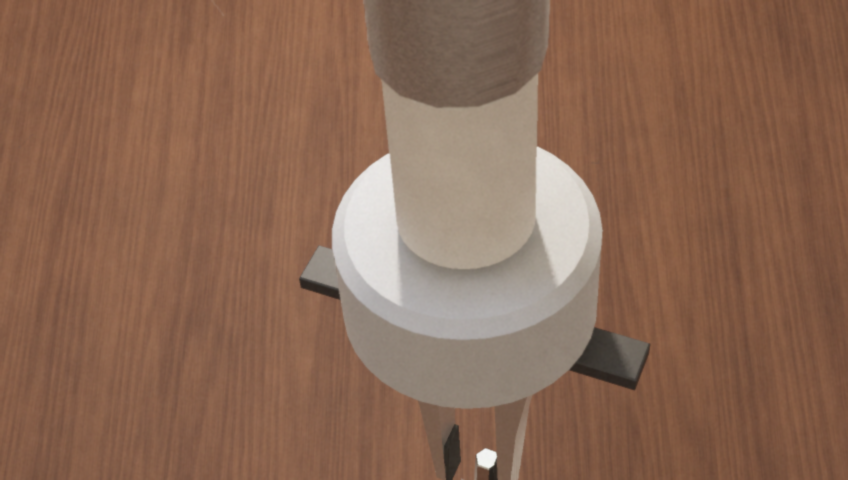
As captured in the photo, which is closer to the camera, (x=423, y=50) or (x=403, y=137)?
(x=423, y=50)

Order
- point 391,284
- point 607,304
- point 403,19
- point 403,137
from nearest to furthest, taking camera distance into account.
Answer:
point 403,19 < point 403,137 < point 391,284 < point 607,304

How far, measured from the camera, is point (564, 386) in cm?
71.4

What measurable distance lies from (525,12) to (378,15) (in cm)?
3.5

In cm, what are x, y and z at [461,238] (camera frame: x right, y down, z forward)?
(1.0, 0.0, 38.5)

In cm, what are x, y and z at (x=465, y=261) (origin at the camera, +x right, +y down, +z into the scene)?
(1.2, 0.6, 39.3)

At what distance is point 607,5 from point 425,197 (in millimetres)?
480

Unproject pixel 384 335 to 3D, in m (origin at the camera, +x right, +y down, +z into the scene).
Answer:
(-0.011, 0.027, 0.401)

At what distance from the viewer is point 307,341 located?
2.371 ft

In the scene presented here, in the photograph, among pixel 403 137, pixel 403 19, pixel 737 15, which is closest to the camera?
pixel 403 19

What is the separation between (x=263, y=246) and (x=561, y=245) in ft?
1.204

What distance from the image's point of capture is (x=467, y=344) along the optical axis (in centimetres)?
39.0

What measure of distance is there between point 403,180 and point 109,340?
0.382 m

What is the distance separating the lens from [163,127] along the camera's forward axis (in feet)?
2.565

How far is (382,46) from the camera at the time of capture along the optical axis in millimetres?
341

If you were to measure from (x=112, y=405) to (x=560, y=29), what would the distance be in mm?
333

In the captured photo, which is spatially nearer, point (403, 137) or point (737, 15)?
point (403, 137)

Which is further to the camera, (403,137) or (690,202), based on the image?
(690,202)

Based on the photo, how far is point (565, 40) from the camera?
2.673 feet

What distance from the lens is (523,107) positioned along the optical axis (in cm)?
35.8

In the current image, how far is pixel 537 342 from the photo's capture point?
0.398 meters

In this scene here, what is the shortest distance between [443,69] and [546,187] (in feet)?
0.304

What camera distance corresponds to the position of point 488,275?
39.7cm
